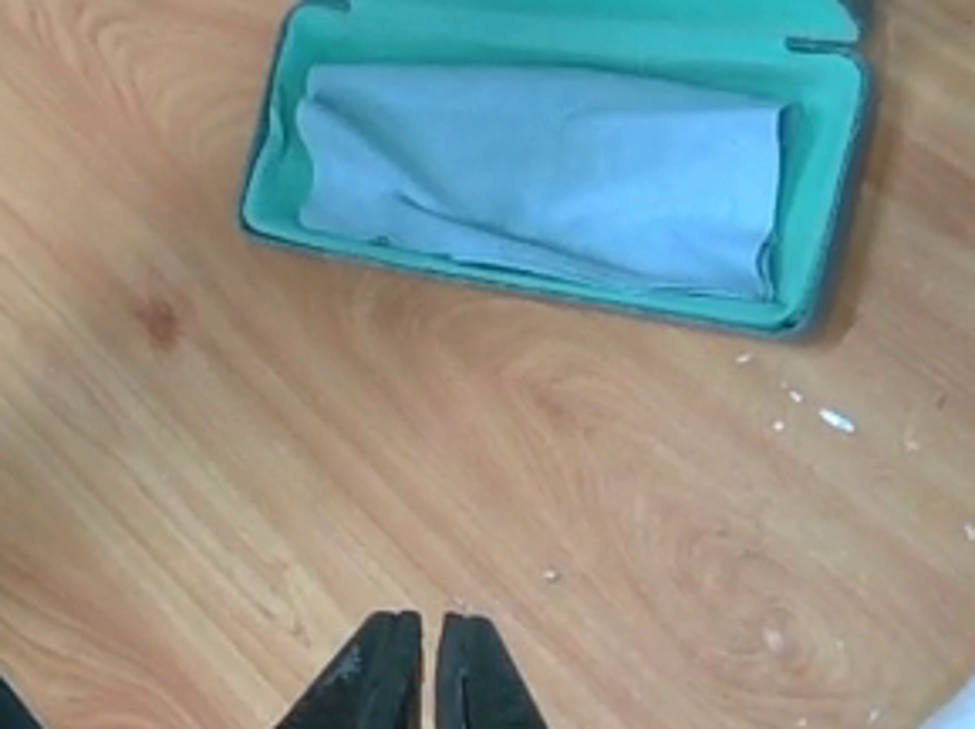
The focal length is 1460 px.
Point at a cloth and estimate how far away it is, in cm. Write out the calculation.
Location: (575, 177)
Edges: (529, 272), (545, 70)
Apparent size = sqrt((545 - 529)^2 + (272 - 70)^2) = 203 px
Physical size ≈ 5.2 cm
Depth = focal length * physical size / apparent size = 1460 * 5.2 / 203 = 37.4 cm
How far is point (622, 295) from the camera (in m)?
0.34
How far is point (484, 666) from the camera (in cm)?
12.5
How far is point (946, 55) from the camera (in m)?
0.33
